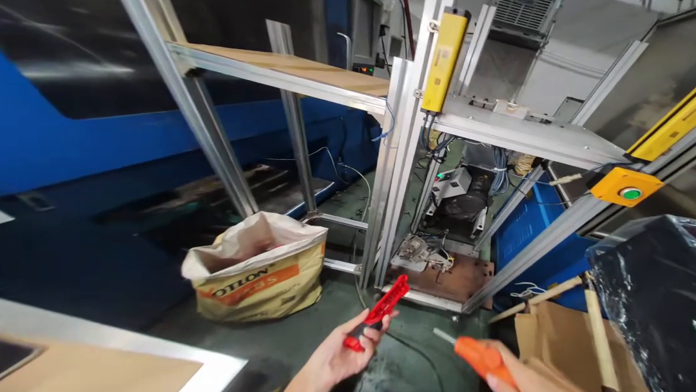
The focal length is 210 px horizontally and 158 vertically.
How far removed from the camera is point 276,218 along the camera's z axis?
43.68 inches

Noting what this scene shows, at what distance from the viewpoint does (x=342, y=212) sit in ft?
6.15

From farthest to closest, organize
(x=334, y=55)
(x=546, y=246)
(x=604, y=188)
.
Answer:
(x=334, y=55), (x=546, y=246), (x=604, y=188)

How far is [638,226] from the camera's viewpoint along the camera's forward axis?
0.30m

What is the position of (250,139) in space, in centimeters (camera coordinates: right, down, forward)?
(-44.9, -39.6, 140.5)

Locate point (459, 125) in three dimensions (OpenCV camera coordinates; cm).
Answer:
(19.1, -17.6, 34.5)

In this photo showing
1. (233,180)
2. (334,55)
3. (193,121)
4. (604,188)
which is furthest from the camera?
(334,55)

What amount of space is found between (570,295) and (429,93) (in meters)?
1.09

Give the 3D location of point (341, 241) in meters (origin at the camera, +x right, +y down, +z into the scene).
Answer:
(-0.025, 0.423, 1.747)

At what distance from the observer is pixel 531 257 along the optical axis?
0.49 meters

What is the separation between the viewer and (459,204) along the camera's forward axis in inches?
50.98

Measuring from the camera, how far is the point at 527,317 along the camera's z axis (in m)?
0.61

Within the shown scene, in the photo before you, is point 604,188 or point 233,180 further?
point 233,180

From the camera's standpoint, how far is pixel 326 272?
145.8 cm

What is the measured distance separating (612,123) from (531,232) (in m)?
0.79

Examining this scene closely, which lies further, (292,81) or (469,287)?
(469,287)

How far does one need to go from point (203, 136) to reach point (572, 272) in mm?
1457

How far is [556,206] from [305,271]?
1.24 m

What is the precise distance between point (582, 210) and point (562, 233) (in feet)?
0.34

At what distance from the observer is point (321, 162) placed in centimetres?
176.6

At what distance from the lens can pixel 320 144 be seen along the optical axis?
1.50 meters

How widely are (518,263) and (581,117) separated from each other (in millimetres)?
702

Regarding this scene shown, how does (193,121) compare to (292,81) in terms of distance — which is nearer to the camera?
(292,81)
